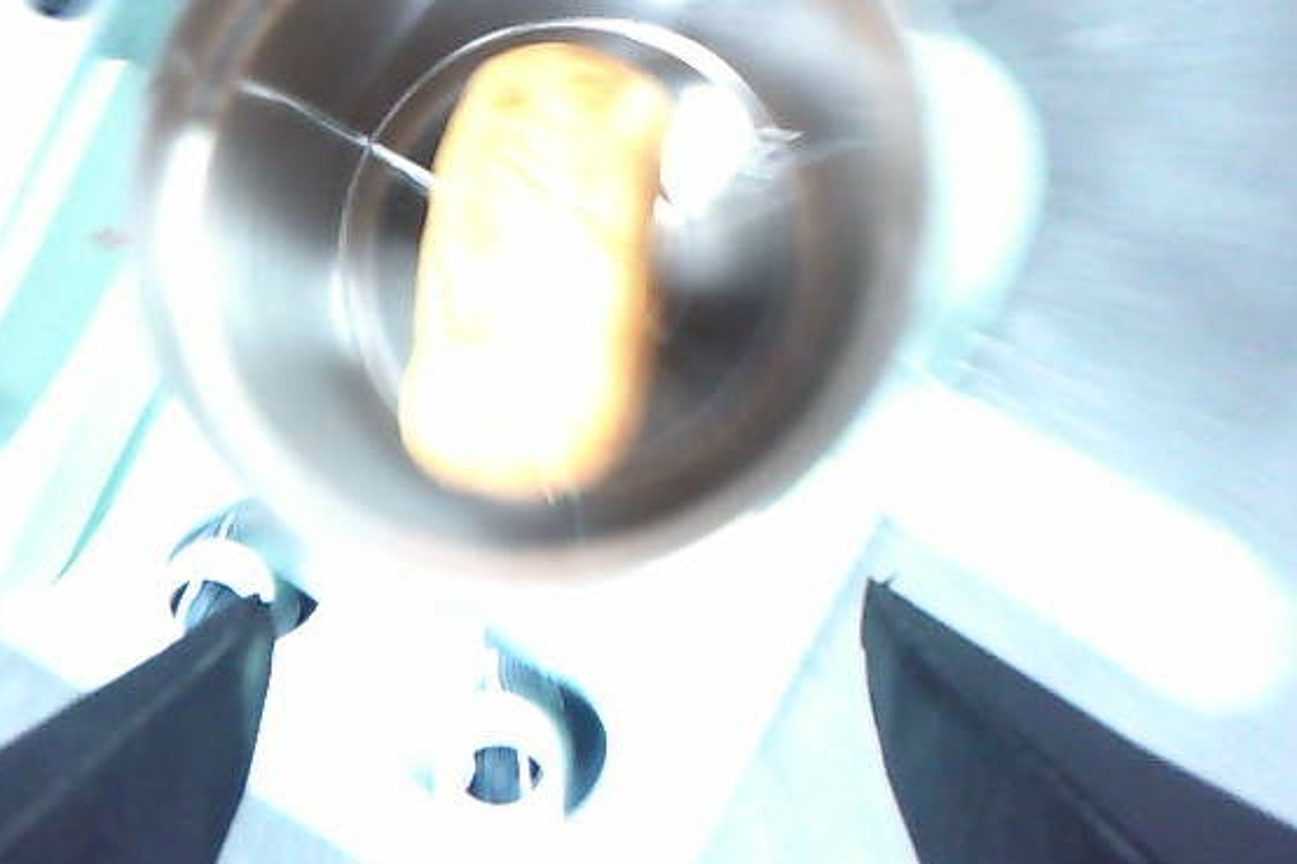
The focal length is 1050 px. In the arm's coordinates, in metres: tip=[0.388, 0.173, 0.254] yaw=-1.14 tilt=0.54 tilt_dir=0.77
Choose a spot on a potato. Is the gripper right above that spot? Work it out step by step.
Potato: at (530, 261)
Going straight down, the gripper lands at: (649, 584)
Error right in the picture ~ -0.021 m
Error up in the picture ~ 0.061 m
Picture right, in the arm's axes = (cos(yaw), sin(yaw)) = (cos(-1.14), sin(-1.14)) = (0.418, -0.909)
Picture up, in the arm's axes = (-sin(yaw), cos(yaw)) = (0.909, 0.418)
Move = error right * picture right + error up * picture up = -0.021 * (0.418, -0.909) + 0.061 * (0.909, 0.418) = (0.047, 0.045) m
New position = tip + move = (0.388, 0.173) + (0.047, 0.045) = (0.435, 0.218) m
Length of the move = sqrt(0.047**2 + 0.045**2) = 0.065 m
Lined up (within 0.02 m)? 0.065 >= 0.02, so no
